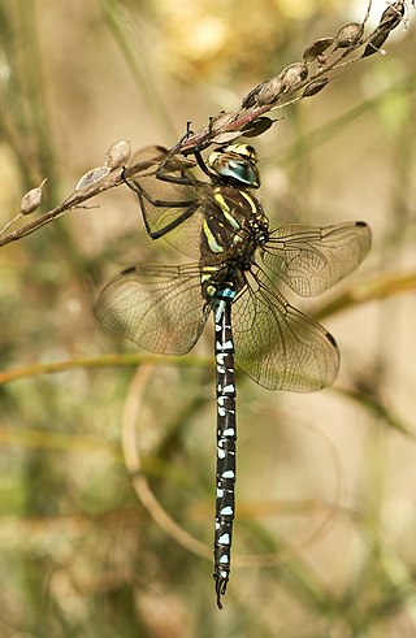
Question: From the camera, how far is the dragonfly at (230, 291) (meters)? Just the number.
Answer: 0.216

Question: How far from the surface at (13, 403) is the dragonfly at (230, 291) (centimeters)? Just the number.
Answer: 7.9

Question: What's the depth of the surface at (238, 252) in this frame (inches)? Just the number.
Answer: 8.4

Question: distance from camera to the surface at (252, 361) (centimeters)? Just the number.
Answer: 21.9

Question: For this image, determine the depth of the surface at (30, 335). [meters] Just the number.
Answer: 0.275

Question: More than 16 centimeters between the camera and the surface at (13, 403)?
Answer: yes

